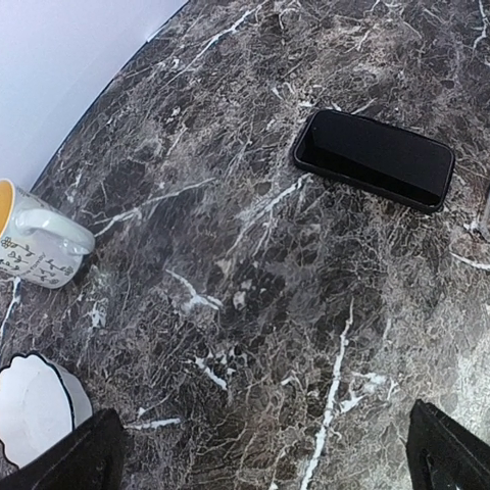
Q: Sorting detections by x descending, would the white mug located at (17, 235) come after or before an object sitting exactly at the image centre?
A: after
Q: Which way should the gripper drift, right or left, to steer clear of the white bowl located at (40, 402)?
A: right
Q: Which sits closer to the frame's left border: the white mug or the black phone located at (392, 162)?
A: the white mug
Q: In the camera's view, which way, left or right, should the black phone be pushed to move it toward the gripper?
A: left
